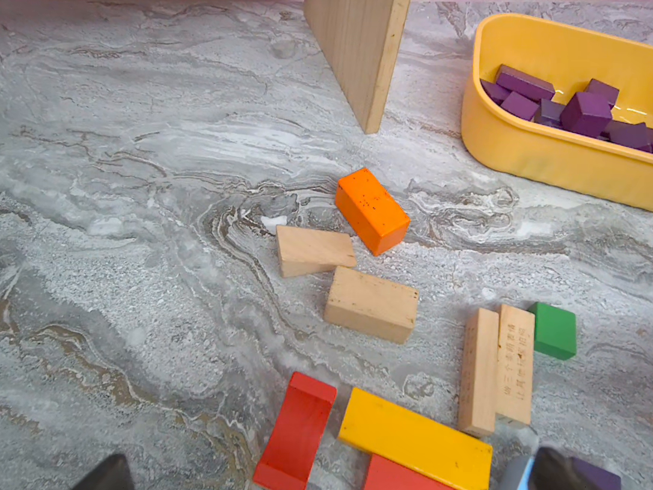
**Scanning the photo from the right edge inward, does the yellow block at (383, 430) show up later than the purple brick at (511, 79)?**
yes

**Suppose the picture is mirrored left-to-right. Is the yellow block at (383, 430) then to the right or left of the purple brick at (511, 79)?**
right

